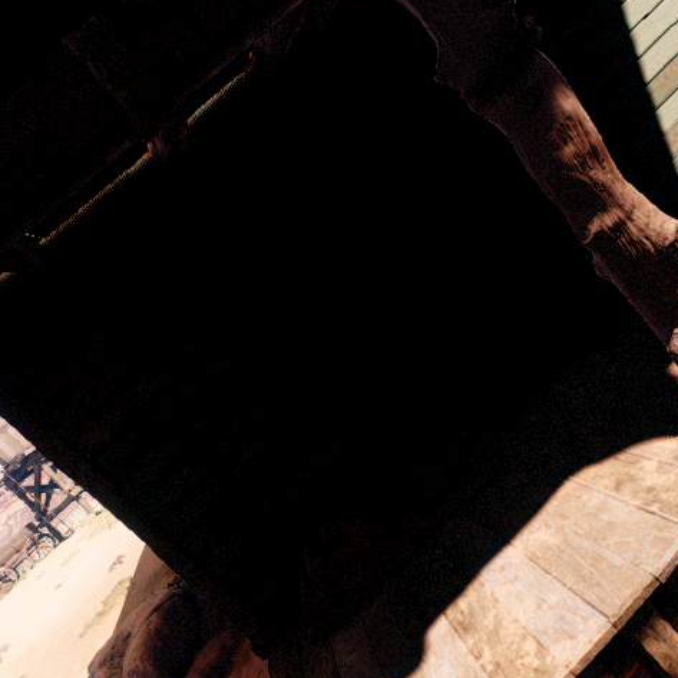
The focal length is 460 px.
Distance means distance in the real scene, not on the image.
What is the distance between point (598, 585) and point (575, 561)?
0.18 meters

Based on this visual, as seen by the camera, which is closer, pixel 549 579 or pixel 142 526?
pixel 549 579

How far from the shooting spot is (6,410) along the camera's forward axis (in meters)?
3.09

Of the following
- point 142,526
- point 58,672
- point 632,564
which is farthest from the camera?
point 58,672

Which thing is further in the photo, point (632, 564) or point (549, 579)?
point (549, 579)

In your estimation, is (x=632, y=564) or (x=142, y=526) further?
(x=142, y=526)

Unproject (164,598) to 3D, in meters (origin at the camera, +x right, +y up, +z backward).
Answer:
(-2.74, -4.09, -6.90)

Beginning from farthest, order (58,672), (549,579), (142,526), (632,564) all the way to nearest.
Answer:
(58,672) > (142,526) > (549,579) > (632,564)

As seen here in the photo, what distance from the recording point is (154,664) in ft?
18.8

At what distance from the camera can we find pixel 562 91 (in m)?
1.84

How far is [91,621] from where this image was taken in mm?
10335

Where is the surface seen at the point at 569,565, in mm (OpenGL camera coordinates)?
(1069, -1056, -2031)

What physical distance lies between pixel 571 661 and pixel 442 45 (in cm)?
248

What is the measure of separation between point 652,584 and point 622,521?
1.01ft

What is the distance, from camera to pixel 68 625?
10887mm

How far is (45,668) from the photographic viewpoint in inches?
380

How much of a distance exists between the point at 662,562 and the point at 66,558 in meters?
19.6

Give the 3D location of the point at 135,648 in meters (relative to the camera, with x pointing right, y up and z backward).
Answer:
(-2.77, -4.24, -5.95)

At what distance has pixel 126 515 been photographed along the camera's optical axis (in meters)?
3.20

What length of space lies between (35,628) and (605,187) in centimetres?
1645

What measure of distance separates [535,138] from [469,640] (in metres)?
2.24

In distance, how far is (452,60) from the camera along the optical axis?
195cm

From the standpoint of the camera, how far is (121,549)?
1361cm
